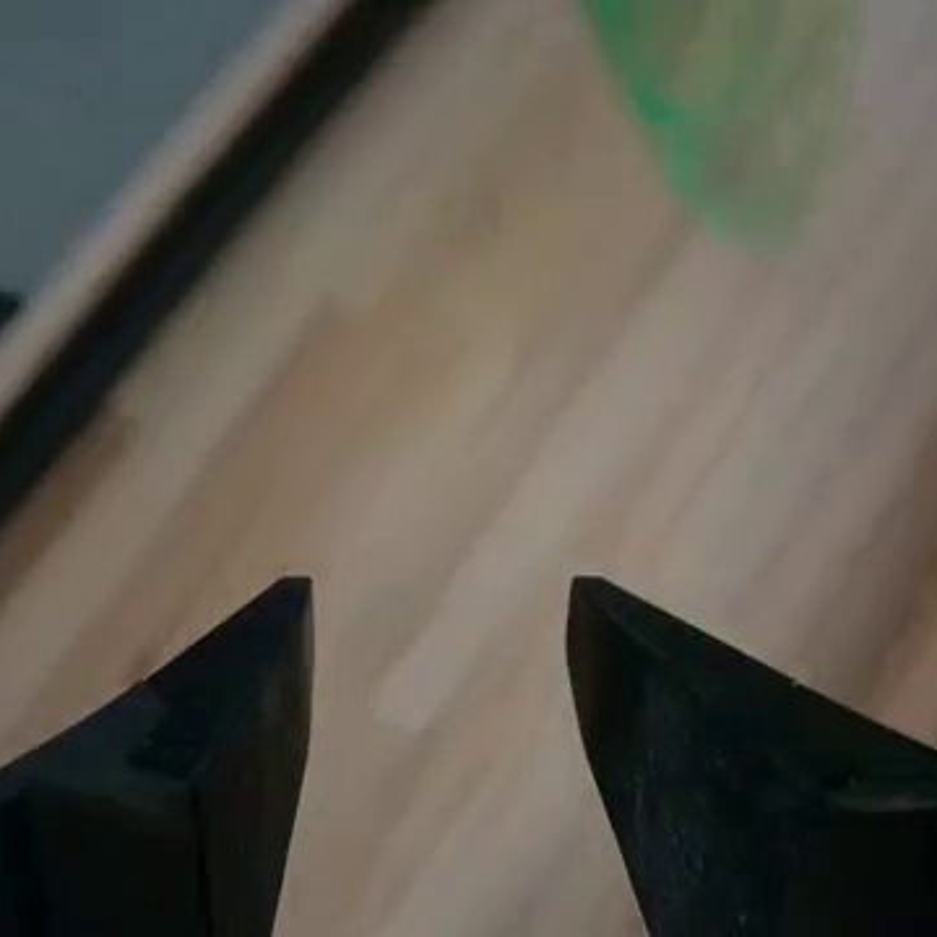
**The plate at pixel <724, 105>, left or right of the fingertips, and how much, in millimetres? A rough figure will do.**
123 millimeters right

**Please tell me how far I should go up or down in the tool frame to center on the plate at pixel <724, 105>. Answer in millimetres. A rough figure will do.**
80 millimeters up

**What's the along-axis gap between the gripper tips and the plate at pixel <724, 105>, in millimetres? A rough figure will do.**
256 millimeters

